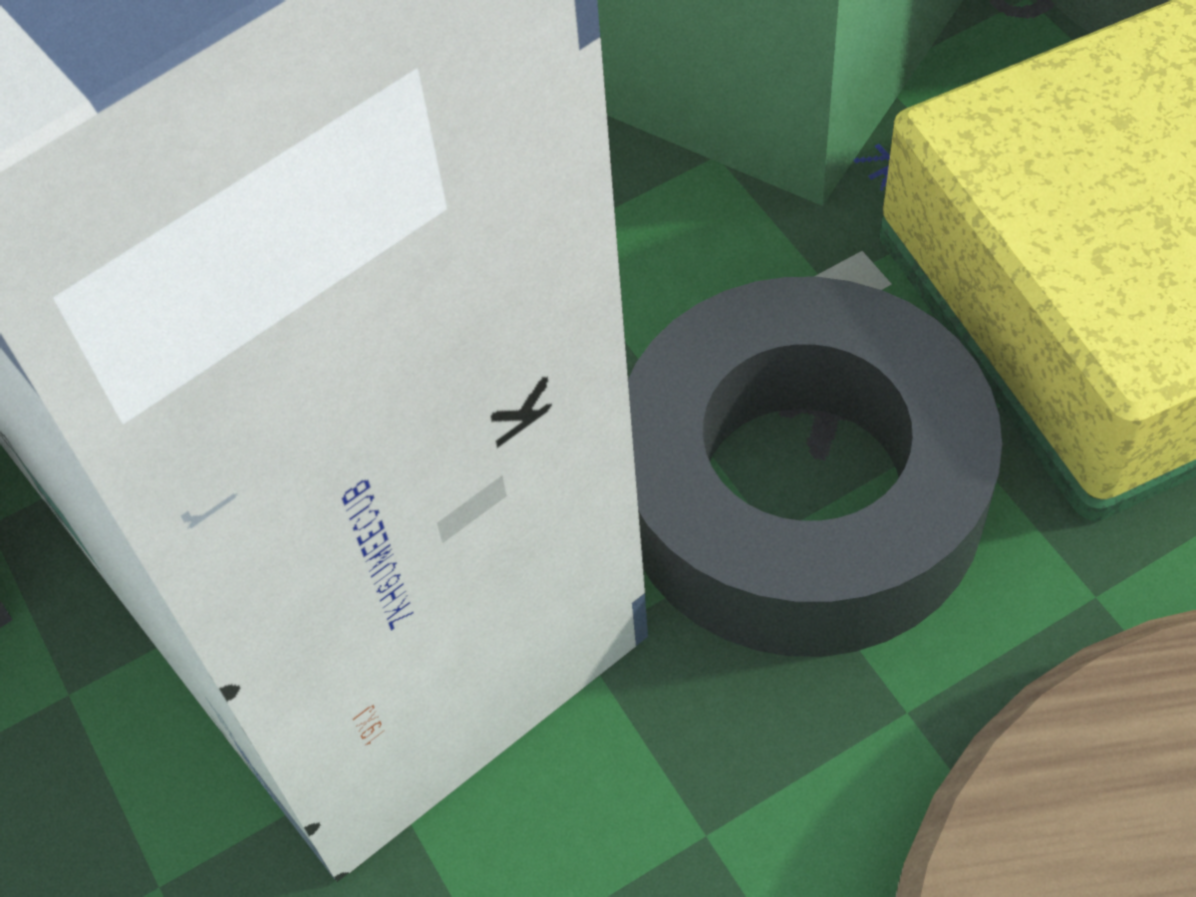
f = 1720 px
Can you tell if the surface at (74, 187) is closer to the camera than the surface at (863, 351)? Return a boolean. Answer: true
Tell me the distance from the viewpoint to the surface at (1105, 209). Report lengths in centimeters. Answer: 26.6
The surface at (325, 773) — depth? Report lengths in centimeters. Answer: 22.3
